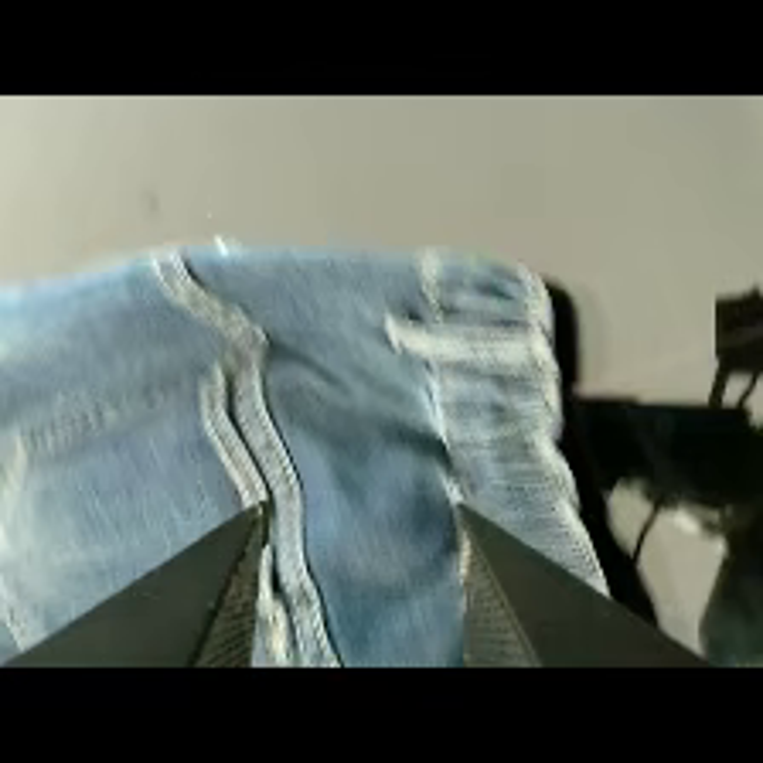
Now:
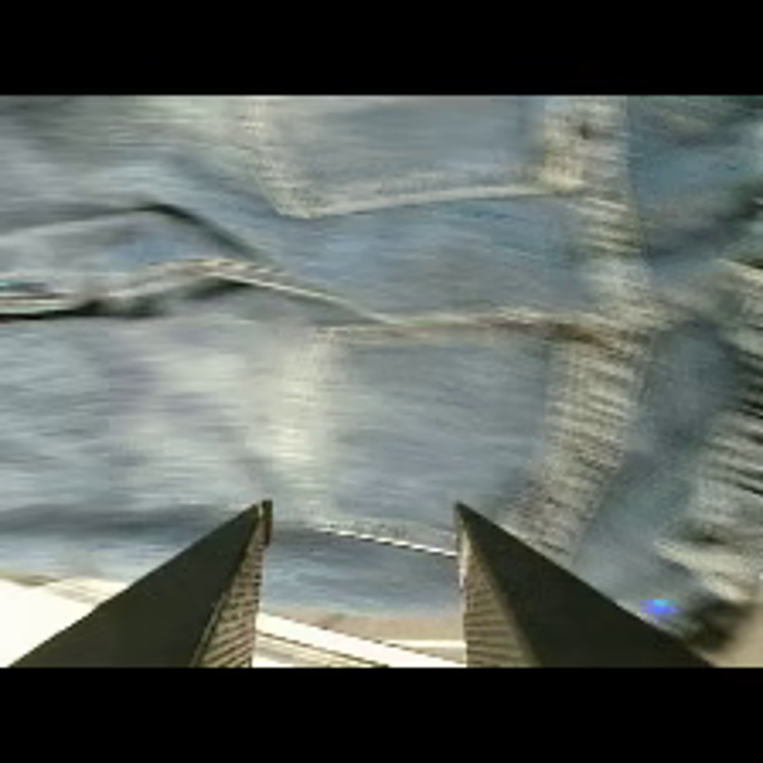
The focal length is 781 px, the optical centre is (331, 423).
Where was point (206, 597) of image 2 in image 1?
on the gripper
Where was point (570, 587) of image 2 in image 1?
on the gripper
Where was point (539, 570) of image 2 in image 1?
on the gripper
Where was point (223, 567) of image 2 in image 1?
on the gripper
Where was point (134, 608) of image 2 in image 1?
on the gripper
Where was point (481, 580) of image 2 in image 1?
on the gripper
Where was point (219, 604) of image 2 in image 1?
on the gripper
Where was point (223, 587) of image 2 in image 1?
on the gripper
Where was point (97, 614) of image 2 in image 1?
on the gripper
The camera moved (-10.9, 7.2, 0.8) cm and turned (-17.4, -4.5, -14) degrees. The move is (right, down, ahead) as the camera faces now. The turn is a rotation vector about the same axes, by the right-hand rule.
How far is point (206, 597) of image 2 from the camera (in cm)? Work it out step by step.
In image 1: it moves with the camera, so can't triangulate
Depth by eye ≈ 12.0 cm
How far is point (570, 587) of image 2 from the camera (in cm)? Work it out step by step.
In image 1: it moves with the camera, so can't triangulate
Depth by eye ≈ 12.4 cm
